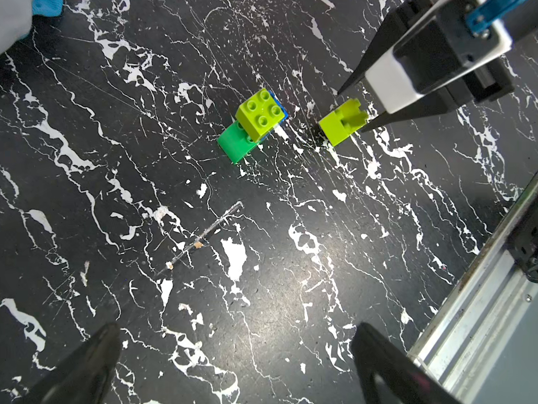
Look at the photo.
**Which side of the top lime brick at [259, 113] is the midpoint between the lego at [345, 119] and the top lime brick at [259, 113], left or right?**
right

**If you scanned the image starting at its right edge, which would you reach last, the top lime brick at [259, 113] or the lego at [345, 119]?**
the top lime brick

